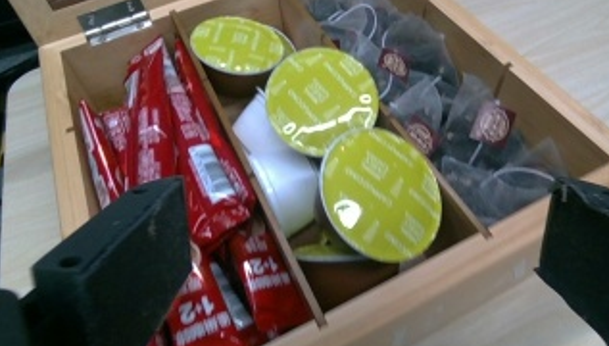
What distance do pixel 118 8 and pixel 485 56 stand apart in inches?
8.59

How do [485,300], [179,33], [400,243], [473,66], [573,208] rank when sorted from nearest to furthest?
1. [573,208]
2. [400,243]
3. [485,300]
4. [473,66]
5. [179,33]

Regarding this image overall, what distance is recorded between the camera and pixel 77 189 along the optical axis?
190 mm

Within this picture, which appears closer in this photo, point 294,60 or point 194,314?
point 194,314

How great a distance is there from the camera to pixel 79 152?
0.20 meters

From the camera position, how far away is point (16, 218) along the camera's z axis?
10.87 inches

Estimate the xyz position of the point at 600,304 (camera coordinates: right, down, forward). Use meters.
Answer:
(0.056, 0.025, 0.075)

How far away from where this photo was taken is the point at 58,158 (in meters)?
0.20

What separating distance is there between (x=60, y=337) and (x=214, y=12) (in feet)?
0.80

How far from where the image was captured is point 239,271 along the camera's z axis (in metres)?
0.19

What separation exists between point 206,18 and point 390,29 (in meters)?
0.12

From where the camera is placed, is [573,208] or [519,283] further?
[519,283]

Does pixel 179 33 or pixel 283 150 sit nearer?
pixel 283 150

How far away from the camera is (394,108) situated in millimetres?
212

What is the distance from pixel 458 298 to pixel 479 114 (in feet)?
0.31

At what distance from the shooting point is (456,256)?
150mm

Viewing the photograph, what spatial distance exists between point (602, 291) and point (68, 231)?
0.606 ft

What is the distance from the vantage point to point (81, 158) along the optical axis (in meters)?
0.20

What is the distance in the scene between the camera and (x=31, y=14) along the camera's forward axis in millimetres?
249

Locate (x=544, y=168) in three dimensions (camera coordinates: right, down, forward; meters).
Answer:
(0.112, -0.002, 0.187)

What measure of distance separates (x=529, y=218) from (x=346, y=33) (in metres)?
0.15

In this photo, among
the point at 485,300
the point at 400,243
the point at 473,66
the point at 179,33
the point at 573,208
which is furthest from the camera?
the point at 179,33

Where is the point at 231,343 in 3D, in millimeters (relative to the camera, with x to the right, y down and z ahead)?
(-28, 65, 162)
